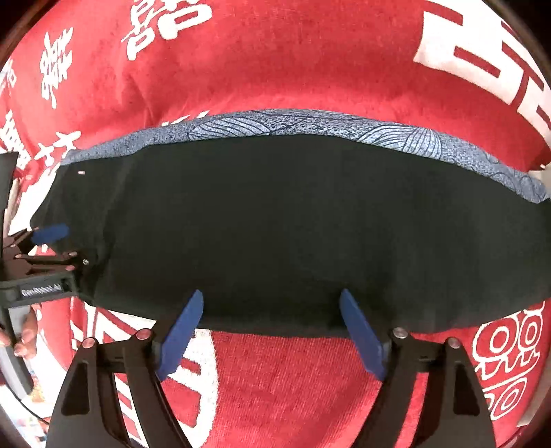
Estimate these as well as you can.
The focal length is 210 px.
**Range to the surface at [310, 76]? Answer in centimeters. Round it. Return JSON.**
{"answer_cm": 19}

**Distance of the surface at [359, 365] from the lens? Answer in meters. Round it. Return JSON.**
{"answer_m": 0.11}

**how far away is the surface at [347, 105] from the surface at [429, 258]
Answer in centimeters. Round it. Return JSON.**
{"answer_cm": 18}

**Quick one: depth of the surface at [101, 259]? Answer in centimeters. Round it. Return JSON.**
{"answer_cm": 15}

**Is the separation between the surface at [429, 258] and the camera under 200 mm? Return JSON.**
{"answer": true}

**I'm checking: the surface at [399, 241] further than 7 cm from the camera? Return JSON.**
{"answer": true}

